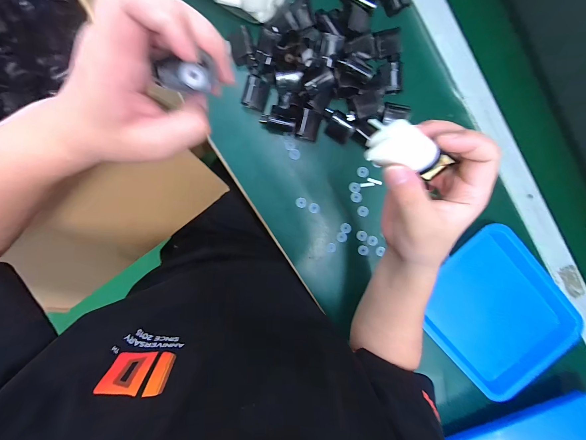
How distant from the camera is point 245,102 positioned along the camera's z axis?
394mm

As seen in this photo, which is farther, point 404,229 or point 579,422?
point 579,422

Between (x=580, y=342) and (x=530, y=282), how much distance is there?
15.7 cm

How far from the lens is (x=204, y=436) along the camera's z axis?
184 millimetres

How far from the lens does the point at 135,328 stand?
23.9cm

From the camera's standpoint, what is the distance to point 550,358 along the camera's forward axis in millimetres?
491

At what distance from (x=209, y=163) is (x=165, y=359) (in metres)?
0.307

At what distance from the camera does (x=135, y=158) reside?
18.0cm

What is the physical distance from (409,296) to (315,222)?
0.208m

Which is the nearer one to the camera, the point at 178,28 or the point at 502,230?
the point at 178,28

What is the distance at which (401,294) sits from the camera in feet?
0.941

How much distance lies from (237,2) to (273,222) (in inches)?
12.90

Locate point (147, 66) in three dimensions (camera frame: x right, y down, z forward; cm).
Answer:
(-8.3, -8.8, 14.3)

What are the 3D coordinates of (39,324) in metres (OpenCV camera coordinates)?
(-0.222, 0.091, 0.219)

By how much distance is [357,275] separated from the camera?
45.9 cm

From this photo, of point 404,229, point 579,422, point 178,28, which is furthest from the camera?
point 579,422

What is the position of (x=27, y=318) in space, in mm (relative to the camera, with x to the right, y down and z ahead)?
(-230, 86, 216)

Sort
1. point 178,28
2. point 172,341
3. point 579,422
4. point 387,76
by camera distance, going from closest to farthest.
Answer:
point 178,28, point 172,341, point 387,76, point 579,422

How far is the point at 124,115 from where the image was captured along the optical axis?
0.521 feet

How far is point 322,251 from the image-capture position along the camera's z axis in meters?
0.458

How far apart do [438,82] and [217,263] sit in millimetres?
480

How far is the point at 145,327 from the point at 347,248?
324mm

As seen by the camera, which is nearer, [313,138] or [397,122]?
[397,122]
